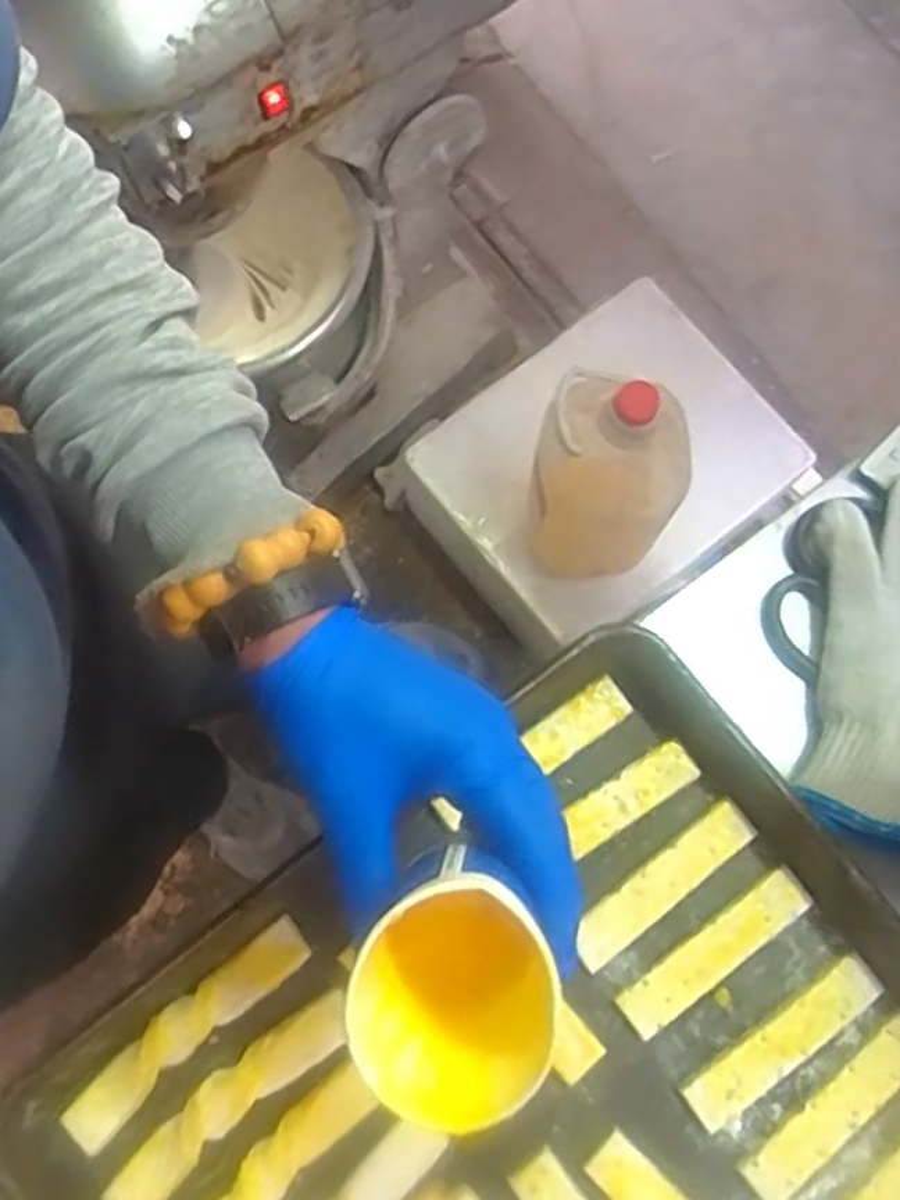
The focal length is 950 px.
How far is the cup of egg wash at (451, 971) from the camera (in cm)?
32.4
